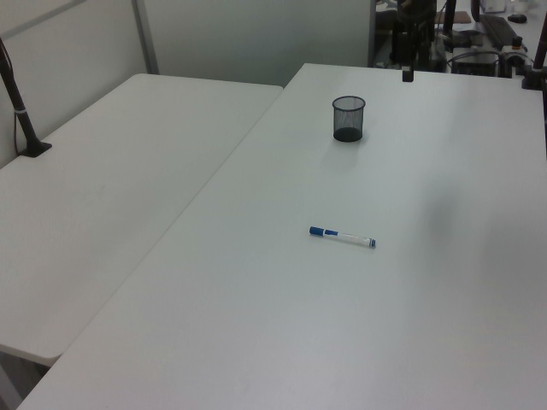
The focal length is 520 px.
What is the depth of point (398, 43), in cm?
100.7
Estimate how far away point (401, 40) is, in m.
1.003
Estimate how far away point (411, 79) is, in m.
1.053
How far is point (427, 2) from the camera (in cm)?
98.2
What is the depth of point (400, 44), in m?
1.006
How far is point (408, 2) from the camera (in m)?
0.991
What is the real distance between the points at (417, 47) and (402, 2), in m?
0.091
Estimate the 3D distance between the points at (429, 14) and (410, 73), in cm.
11.6
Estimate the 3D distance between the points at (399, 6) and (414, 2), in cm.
3.4
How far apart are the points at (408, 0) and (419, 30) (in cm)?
6.6
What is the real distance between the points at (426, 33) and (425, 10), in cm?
6.7
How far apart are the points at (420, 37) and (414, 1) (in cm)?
7.3
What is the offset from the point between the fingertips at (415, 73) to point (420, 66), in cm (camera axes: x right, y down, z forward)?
1.9, -2.4, 3.0
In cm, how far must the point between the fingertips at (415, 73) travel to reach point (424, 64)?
4.4
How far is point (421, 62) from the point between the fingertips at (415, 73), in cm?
4.4
